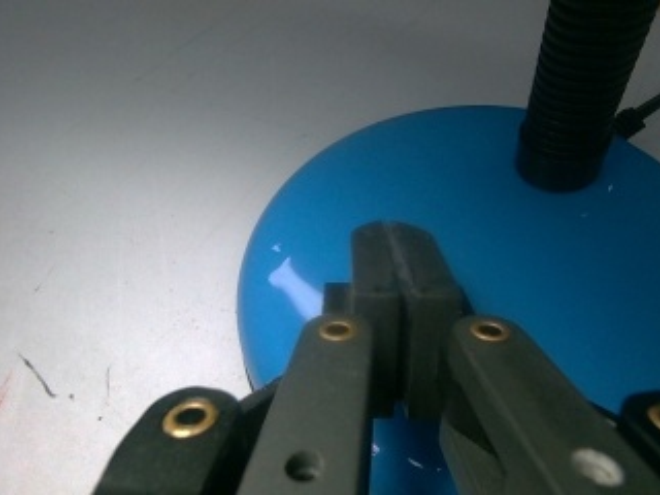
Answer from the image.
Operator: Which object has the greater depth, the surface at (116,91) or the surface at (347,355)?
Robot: surface at (116,91)
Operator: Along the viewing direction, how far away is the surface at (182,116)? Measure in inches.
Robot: 9.1
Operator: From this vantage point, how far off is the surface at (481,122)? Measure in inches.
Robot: 6.0
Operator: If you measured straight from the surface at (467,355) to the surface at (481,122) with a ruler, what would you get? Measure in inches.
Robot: 4.4
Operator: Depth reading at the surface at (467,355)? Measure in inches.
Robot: 2.6
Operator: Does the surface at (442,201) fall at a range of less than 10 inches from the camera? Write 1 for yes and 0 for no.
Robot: 1
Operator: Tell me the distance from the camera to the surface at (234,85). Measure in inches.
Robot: 9.6
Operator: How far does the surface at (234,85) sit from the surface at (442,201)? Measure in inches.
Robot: 6.2
